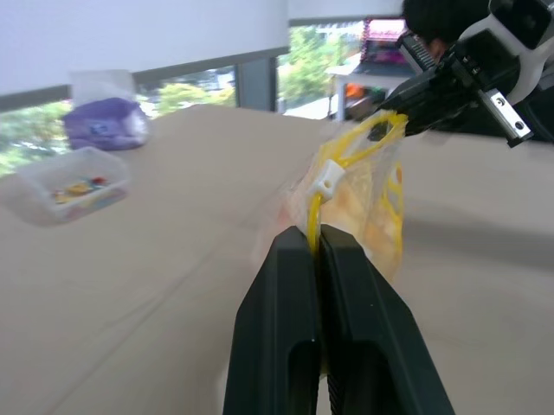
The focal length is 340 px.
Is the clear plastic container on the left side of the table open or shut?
Open at the top
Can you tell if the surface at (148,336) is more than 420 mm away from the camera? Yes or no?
No.
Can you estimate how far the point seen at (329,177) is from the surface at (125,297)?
245 mm.
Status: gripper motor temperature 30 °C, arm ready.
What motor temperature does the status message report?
30 °C
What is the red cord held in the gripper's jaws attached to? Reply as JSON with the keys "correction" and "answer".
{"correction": "The cord is yellow, not red.", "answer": "a clear plastic bag"}
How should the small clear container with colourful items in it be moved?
Keep it level so nothing spills
